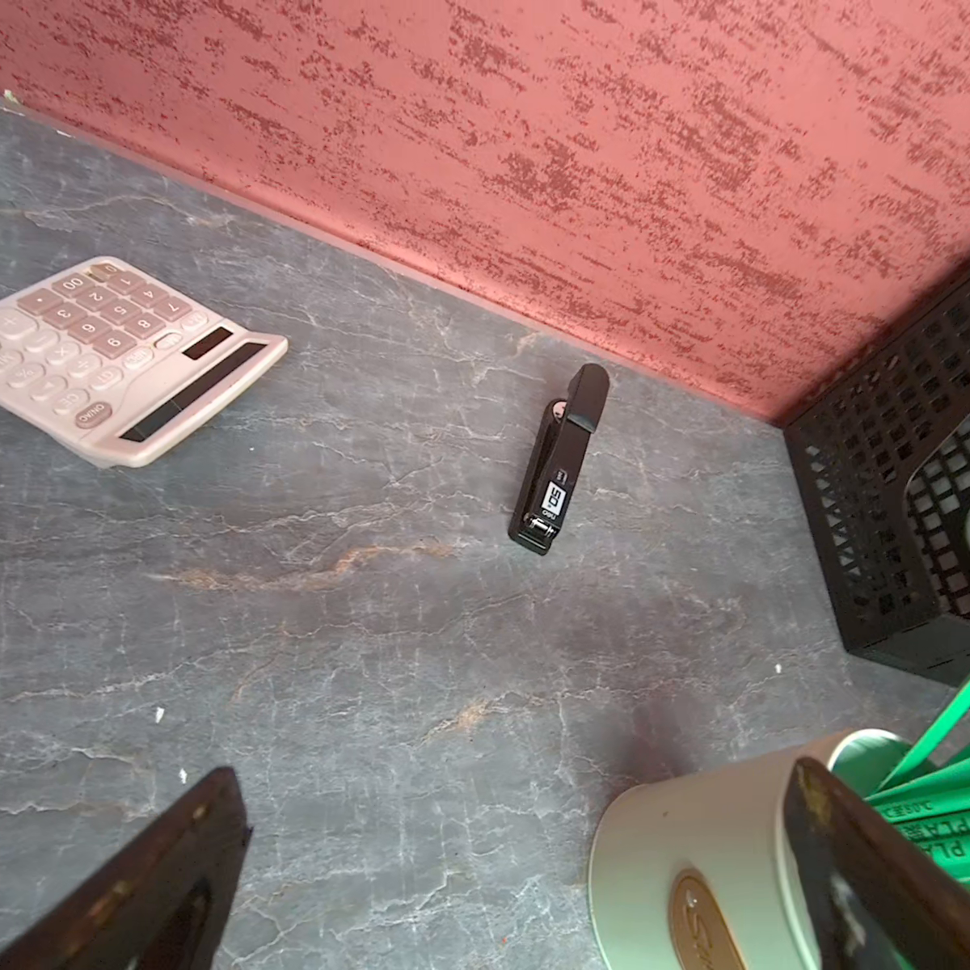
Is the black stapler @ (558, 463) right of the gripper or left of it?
The black stapler @ (558, 463)? right.
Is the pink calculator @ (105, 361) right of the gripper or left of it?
The pink calculator @ (105, 361)? left.
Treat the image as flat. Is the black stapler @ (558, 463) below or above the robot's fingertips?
In the image, the black stapler @ (558, 463) is above the robot's fingertips.
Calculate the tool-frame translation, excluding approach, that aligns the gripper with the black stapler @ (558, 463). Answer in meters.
Move the gripper 0.032 meters to the right and 0.079 meters down.
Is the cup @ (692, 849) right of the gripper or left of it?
The cup @ (692, 849)? right.
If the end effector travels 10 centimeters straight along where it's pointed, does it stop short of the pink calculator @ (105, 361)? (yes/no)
Yes
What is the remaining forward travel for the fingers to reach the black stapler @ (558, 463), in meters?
Estimated 0.295 meters.
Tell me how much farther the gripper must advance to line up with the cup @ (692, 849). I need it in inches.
Close to 3.1 inches.
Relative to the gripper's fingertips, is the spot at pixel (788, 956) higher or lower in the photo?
The spot at pixel (788, 956) is lower in the photo.
